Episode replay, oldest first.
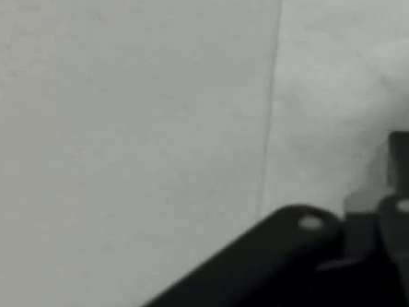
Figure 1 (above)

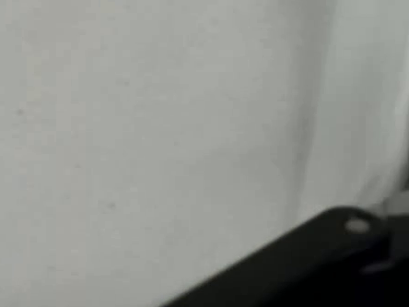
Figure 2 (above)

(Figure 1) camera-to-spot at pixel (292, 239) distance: 12 cm
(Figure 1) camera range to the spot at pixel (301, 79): 17 cm
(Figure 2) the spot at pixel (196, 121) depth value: 16 cm
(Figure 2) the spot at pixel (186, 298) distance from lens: 10 cm
